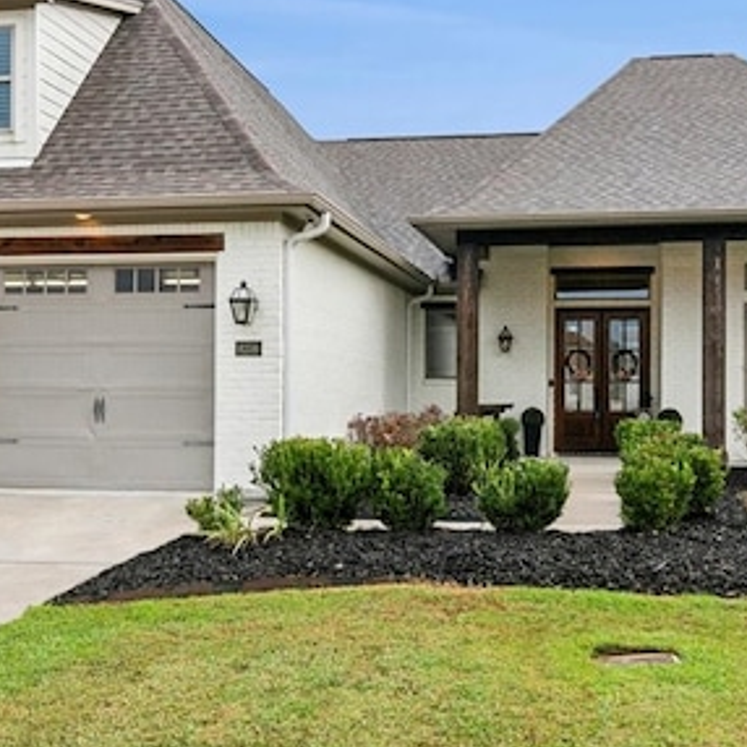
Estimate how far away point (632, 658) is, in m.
4.37
